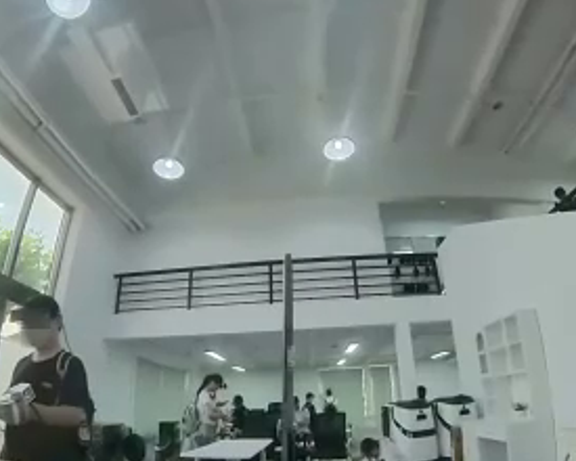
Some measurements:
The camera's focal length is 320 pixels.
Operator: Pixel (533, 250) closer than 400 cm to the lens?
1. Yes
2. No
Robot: 1
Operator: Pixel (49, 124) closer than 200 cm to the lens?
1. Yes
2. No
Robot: 2
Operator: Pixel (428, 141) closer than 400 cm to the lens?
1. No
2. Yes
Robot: 1
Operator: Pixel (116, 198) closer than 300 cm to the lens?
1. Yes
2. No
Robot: 2
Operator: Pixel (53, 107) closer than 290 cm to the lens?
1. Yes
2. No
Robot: 2
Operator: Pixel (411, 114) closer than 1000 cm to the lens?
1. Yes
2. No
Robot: 1
